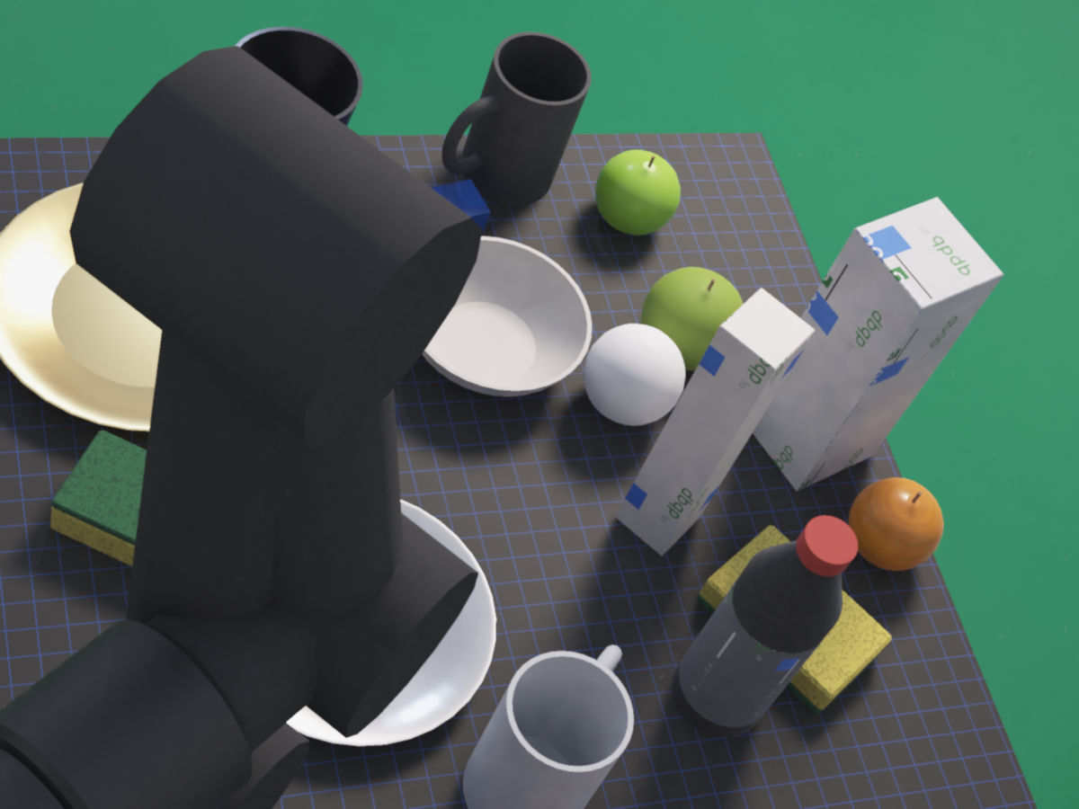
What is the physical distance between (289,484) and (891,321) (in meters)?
0.601

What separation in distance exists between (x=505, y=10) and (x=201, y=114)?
1.972 meters

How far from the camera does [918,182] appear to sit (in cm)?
242.0

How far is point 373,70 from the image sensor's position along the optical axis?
2279 millimetres

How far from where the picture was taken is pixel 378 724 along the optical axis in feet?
3.379

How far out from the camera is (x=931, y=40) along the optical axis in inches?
102.33

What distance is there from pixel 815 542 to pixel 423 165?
0.475 m

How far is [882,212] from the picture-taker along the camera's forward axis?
2368 millimetres

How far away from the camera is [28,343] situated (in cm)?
111.8

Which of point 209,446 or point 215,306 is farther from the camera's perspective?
point 209,446

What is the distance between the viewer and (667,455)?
1103 millimetres

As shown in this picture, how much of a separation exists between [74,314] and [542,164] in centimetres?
34.0

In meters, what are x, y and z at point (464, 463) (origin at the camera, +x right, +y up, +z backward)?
(-0.048, -0.038, -1.166)

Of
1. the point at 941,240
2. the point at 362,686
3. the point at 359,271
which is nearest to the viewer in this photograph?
the point at 359,271

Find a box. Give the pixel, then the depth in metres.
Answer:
(714, 419), 1.058 metres

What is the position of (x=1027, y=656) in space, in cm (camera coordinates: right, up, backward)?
(53.8, -27.8, -201.6)

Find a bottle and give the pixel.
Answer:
(764,629)

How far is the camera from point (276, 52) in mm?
1218

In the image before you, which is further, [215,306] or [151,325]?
[151,325]
